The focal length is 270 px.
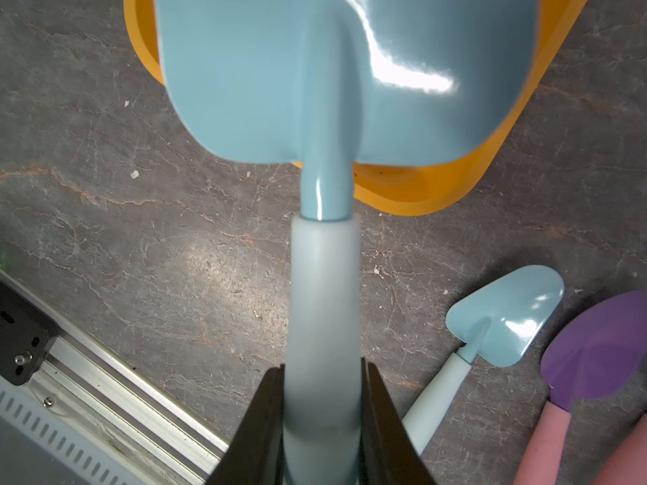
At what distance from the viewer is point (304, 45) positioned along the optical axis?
57mm

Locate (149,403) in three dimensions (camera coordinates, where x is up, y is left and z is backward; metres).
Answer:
(-0.153, 0.178, -0.275)

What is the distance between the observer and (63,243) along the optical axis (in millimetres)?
257

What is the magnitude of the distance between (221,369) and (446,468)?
23.6 cm

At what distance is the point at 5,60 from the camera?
0.24 meters

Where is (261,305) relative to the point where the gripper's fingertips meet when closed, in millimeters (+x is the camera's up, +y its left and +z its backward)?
(-7, 57, -161)

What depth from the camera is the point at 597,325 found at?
0.774 ft

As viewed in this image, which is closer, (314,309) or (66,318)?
(314,309)

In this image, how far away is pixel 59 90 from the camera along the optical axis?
24.0 cm

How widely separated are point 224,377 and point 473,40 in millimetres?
296

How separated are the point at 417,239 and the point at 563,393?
0.599 feet

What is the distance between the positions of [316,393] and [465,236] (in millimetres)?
222

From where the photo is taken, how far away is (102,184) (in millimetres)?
249

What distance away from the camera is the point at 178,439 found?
27.8 cm

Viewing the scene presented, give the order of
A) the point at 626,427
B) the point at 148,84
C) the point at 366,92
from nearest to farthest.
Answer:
the point at 366,92 < the point at 148,84 < the point at 626,427

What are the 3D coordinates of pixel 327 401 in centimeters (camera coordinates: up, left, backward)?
(-3.7, -0.1, -7.0)

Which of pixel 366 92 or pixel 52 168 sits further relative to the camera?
pixel 52 168

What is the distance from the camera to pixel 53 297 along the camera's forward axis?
0.866ft

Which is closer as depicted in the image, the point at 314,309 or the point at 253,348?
the point at 314,309

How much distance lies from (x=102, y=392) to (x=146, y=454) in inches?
2.92

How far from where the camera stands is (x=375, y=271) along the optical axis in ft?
0.82

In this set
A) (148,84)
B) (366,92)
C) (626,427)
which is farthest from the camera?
(626,427)

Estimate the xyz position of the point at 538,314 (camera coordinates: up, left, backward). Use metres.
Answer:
(-0.056, -0.180, -0.235)

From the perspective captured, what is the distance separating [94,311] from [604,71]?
1.635 ft

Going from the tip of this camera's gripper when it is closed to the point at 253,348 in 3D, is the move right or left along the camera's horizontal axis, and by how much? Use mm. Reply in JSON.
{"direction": "left", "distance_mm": 66}

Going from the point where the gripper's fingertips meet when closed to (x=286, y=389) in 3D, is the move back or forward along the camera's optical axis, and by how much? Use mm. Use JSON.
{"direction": "back", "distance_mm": 24}

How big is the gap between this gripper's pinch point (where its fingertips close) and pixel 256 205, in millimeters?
181
